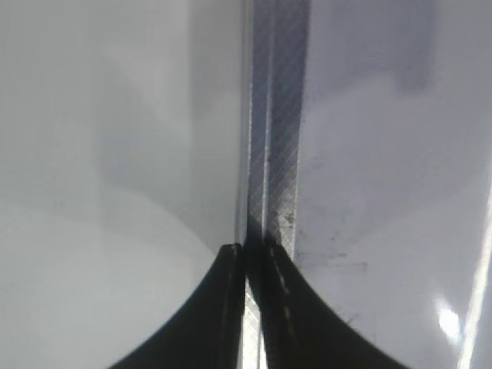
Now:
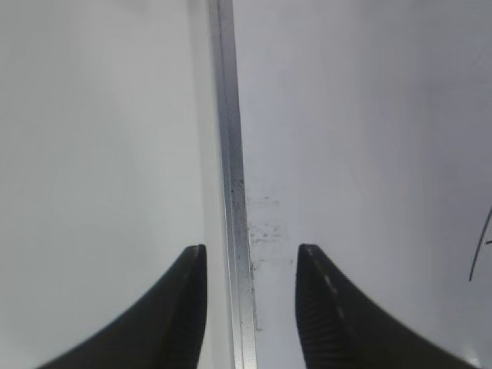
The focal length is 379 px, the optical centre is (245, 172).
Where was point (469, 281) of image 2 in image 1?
out of view
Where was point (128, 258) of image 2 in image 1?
[29, 340]
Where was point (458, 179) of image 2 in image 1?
out of view
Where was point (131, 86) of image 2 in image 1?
out of view
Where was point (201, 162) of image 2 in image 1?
[202, 147]
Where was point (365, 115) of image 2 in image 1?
out of view
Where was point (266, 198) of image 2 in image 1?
[338, 234]
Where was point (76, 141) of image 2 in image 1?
out of view
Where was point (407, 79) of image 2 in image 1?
out of view
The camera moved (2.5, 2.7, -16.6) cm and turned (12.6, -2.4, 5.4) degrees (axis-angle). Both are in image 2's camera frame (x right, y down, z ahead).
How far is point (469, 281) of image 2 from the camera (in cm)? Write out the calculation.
Match in image 1: out of view, so can't triangulate
Depth by eye ≈ 31.2 cm
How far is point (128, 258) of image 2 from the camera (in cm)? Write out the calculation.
Match in image 1: (29, 340)
Lens distortion: small
With the camera's turn undone = (29, 340) rotated by (-12.6, 2.4, -5.4) degrees = (44, 469)
Shift in y = 469 - 258 = 211 px
Pixels from centre = 469 - 172 = 297 px
Depth = (focal length × move down - pixels from centre × move ahead) / shift = (379 × 2.7 - 297 × (-16.6)) / 211 = (1023.3 - (-4930.2)) / 211 = 5953.5 / 211 = 28.2 cm
